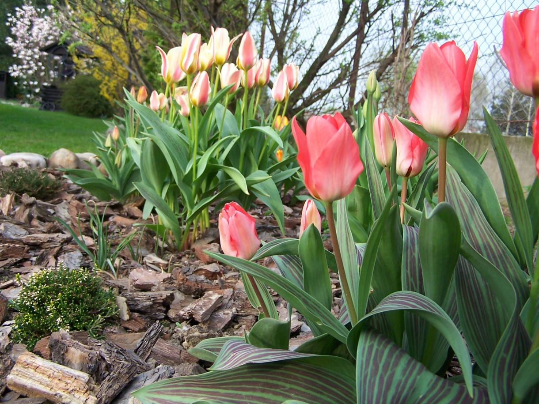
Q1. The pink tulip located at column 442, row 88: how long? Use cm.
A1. ~7.1 centimetres

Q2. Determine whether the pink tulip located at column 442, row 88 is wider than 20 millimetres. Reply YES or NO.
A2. YES

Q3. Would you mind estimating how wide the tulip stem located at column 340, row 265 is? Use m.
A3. ~0.005 metres

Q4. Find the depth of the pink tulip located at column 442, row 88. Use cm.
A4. ~51.2 centimetres

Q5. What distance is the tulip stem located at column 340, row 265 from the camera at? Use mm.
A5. ~543 millimetres

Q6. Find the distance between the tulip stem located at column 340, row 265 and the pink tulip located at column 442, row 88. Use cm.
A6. ~15.7 centimetres

